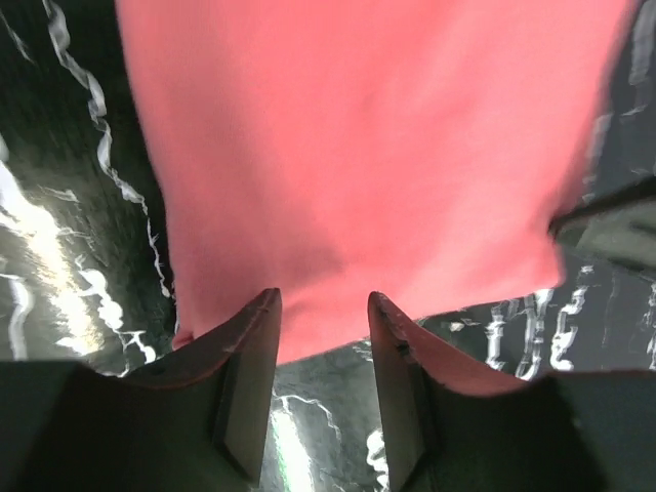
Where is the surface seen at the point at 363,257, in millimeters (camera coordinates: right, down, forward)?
(16, 4, 187)

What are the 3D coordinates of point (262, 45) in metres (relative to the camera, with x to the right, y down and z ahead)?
(-0.025, -0.076, 0.148)

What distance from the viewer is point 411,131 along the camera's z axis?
0.18 m

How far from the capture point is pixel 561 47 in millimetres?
189

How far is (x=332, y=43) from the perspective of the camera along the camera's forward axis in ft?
0.51

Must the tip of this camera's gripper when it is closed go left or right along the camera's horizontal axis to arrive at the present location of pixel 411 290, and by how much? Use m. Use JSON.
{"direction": "right", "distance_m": 0.044}

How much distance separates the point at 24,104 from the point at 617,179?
0.34 meters

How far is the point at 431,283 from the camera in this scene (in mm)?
208

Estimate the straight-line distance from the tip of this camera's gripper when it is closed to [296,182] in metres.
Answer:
0.05

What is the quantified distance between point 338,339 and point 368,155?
0.09 meters

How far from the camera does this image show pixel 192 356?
3.29 inches

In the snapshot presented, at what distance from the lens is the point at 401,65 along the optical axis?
0.542ft

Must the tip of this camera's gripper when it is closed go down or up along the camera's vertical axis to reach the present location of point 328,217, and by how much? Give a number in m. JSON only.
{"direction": "up", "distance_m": 0.033}

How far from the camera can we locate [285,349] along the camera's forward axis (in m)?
0.19

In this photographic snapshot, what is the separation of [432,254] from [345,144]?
0.235ft

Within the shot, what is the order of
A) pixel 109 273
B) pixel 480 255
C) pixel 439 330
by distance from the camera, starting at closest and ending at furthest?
pixel 109 273, pixel 480 255, pixel 439 330

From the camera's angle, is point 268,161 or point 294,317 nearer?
point 268,161

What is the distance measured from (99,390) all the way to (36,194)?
13.9 cm

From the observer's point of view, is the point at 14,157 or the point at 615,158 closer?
the point at 14,157

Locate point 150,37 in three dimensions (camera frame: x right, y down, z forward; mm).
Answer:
(-64, -75, 140)

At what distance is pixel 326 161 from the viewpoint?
170mm

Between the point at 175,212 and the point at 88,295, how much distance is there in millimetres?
49

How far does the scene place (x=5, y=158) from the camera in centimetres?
13.7

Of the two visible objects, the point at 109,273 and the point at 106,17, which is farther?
the point at 109,273

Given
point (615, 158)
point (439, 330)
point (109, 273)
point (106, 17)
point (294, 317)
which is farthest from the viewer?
point (615, 158)

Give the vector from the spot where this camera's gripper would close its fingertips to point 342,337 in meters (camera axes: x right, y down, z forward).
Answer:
(0.009, 0.025, 0.053)

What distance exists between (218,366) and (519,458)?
0.05m
